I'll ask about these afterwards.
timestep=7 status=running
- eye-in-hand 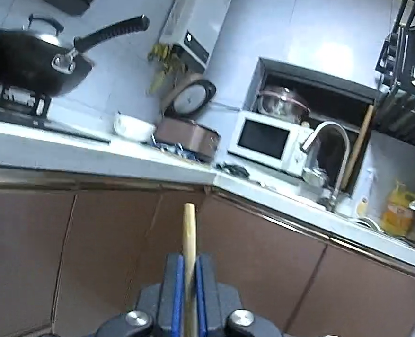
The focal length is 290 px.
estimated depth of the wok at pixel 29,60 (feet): 1.5
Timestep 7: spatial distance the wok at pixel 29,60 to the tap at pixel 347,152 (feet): 4.0
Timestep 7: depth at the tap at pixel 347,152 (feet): 3.9
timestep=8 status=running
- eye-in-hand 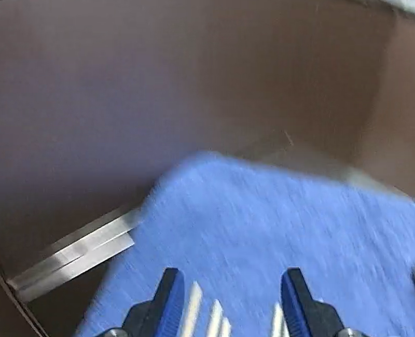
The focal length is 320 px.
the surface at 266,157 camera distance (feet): 2.1
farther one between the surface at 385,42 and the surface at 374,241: surface at 385,42
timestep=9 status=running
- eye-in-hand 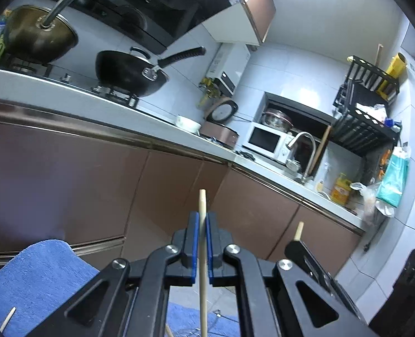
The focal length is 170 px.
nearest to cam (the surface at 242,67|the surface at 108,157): surface at 108,157
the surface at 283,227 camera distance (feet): 2.6
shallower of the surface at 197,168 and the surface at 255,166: surface at 197,168
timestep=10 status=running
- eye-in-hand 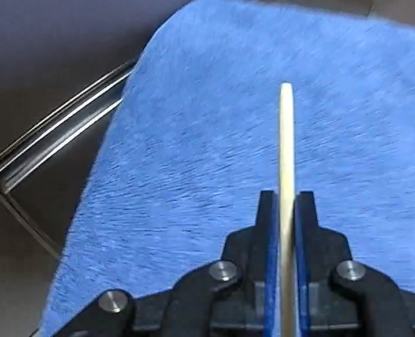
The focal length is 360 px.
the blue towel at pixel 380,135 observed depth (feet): 0.9
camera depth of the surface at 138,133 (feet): 1.0
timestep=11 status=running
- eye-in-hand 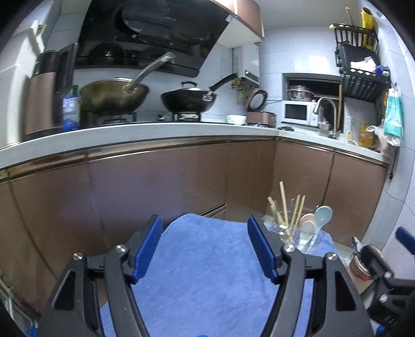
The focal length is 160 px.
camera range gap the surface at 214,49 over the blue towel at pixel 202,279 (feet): 2.7
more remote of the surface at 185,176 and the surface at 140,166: surface at 185,176
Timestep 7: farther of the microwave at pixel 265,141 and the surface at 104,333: microwave at pixel 265,141
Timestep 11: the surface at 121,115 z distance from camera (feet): 2.0
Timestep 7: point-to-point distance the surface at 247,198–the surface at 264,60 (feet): 3.2
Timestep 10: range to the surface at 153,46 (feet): 1.2
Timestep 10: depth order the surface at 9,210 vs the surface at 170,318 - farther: surface at 9,210
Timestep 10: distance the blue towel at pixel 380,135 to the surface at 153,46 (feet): 0.8
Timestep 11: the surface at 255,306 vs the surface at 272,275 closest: surface at 272,275
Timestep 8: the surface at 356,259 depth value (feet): 1.0
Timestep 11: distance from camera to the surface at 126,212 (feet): 1.4
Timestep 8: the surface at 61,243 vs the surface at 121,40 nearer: surface at 121,40
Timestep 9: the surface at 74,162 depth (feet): 0.9
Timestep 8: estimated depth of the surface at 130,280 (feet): 0.9
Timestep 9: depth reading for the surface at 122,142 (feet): 1.1
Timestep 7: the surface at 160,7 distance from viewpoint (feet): 4.1
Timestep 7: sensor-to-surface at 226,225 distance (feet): 3.2
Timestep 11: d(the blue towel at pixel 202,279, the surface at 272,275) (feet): 1.1
